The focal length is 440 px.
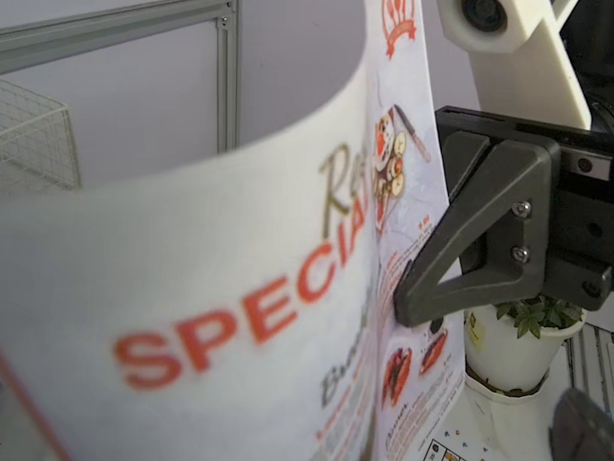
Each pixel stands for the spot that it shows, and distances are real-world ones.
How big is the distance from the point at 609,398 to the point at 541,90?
70.0cm

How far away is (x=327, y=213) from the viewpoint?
0.203 feet

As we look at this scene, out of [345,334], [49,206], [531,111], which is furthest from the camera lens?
[531,111]

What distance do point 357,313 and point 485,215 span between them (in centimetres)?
10.9

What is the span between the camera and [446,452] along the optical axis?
23.93 inches

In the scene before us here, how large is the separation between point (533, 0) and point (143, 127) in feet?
2.209

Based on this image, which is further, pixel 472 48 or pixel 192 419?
pixel 472 48

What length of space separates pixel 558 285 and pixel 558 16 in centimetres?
10.9

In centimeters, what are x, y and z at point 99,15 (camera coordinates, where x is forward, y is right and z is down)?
(56.4, -25.0, -25.0)

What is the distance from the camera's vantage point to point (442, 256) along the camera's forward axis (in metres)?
0.162

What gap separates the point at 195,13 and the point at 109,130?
0.213 m

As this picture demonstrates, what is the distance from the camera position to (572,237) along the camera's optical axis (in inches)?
7.10

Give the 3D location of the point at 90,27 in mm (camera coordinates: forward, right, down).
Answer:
(546, -251, -228)

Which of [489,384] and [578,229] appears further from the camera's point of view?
[489,384]

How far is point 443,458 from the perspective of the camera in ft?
1.976

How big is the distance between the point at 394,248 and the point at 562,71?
0.094 m

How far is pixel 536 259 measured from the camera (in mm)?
184

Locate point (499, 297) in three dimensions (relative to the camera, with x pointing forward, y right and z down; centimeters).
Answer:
(18.5, 8.3, 2.6)

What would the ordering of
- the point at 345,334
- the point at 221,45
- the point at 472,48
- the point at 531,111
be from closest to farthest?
the point at 345,334 → the point at 472,48 → the point at 531,111 → the point at 221,45

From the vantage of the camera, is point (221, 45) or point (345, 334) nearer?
point (345, 334)

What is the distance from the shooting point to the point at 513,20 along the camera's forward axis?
137mm

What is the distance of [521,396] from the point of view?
66.3 centimetres

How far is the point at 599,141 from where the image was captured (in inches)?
6.50
